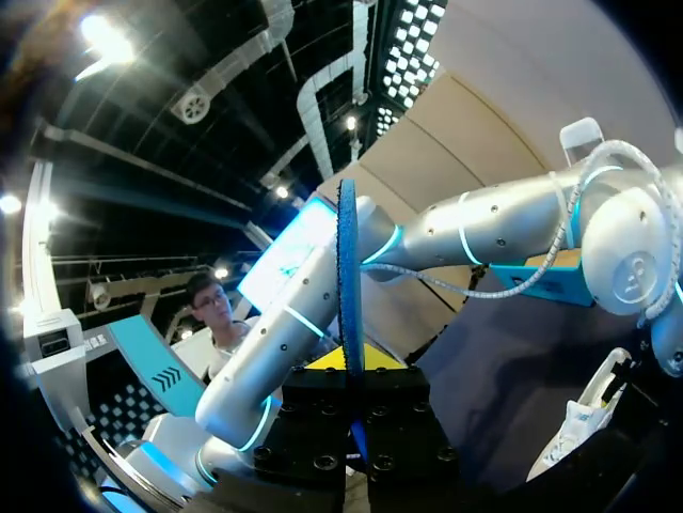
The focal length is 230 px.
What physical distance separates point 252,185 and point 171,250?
2.894 m

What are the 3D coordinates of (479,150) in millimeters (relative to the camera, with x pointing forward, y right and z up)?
(2030, 1382, 1268)

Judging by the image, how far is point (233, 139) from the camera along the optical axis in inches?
152.77

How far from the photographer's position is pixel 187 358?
196.3 centimetres

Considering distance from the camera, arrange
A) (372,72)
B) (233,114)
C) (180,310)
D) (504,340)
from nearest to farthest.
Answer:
(504,340) < (233,114) < (372,72) < (180,310)

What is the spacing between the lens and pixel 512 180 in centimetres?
201.9

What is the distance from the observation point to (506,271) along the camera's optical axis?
589mm

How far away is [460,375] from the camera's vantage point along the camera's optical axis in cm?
60.8

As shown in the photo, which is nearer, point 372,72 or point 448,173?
point 448,173

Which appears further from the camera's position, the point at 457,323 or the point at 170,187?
the point at 170,187

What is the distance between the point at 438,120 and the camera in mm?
2046

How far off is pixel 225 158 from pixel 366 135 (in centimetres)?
397.6

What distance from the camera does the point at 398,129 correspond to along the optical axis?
7.061ft

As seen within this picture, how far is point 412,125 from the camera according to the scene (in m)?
2.131

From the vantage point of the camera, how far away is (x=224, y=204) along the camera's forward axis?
517.3 centimetres

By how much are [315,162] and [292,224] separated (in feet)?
17.139

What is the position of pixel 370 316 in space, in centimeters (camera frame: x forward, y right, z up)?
(207.0, 13.0, -50.6)

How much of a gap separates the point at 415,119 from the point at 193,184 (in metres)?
4.791

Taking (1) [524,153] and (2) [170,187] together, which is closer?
(1) [524,153]

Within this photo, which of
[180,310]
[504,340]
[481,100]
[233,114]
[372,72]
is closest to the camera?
[504,340]

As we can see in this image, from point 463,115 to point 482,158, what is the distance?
54.4 centimetres

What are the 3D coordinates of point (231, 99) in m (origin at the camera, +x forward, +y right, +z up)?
(3.029, -2.474, 3.200)

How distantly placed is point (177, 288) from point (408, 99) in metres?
8.329
